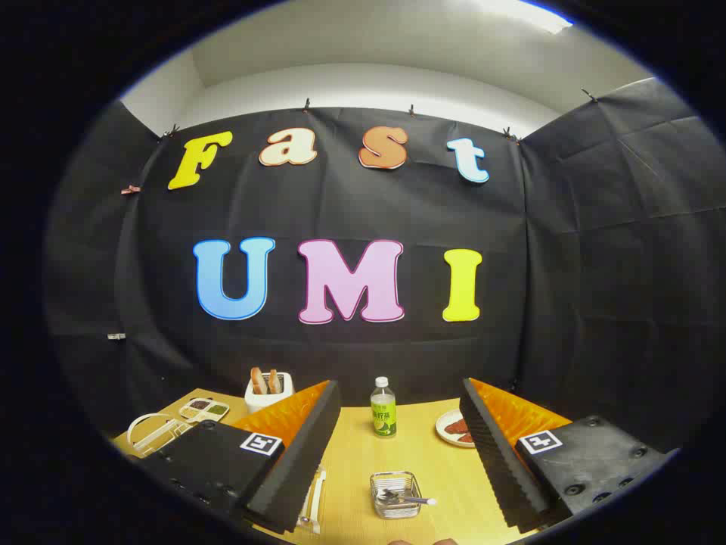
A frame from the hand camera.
Give me the range from the camera to the plate-like dish at x=440, y=428. Answer in inches.
Answer: 20.1 inches.
what is distance of pixel x=471, y=170 to the camera
Answer in inches.
Answer: 35.9 inches.
Looking at this photo, what's the depth of pixel x=271, y=162 (inches)?
Answer: 32.9 inches.
In this image, is pixel x=203, y=290 over 20 inches away from the camera? Yes or no?
Answer: Yes.
Say the depth of pixel x=230, y=246. Answer in inches.
Answer: 31.0 inches.
Depth reading at pixel x=362, y=127 (inches)?
Answer: 34.5 inches.
